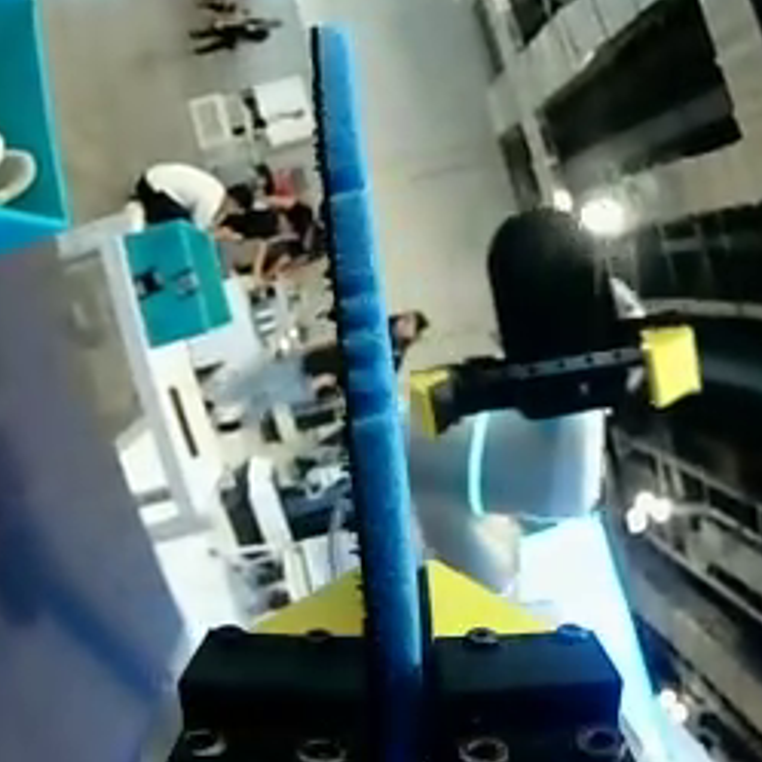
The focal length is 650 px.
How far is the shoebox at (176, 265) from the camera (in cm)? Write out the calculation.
Actual size: about 28.2 cm
Edges: (166, 223), (194, 336)
Size in the image = sqrt((194 - 166)^2 + (336 - 223)^2) = 116 px
Distance from the camera = focal length * actual size / size in the image = 650 * 28.2 / 116 = 158.0 cm
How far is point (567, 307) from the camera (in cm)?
32.3
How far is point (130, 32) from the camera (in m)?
5.114
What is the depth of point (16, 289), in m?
0.738
